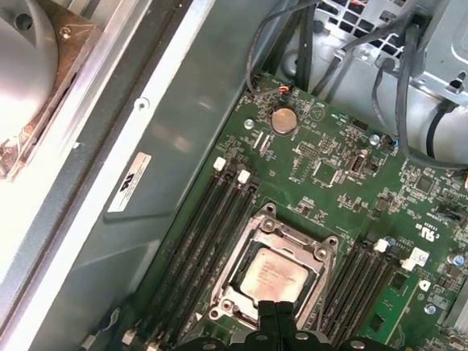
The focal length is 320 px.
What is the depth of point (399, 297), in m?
0.225
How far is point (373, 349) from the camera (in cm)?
10.4
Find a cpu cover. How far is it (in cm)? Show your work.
Pixel: (290, 234)
Edges: (230, 255), (317, 301)
Size in the image = √((317 - 230)² + (301 - 255)²) = 98 px
True size ≈ 7.7 cm
Distance = focal length × true size / size in the image = 320 × 7.7 / 98 = 25.1 cm
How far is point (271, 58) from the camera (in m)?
0.270
